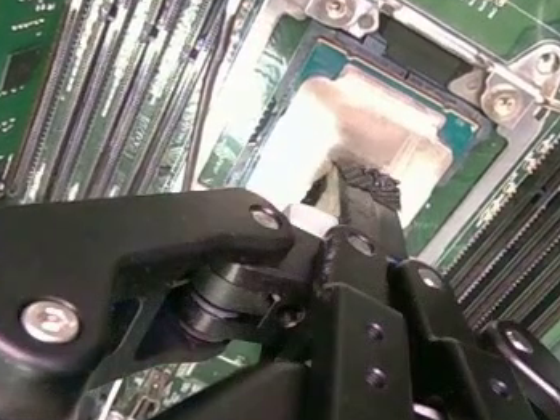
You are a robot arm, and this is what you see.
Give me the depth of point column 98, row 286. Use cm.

7.8 cm.

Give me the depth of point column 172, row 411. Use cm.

7.2 cm.

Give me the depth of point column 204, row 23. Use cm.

15.3 cm.

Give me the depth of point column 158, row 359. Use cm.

10.2 cm.

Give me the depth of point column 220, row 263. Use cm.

10.3 cm.

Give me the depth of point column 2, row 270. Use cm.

7.2 cm.

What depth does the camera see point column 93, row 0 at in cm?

15.2 cm.

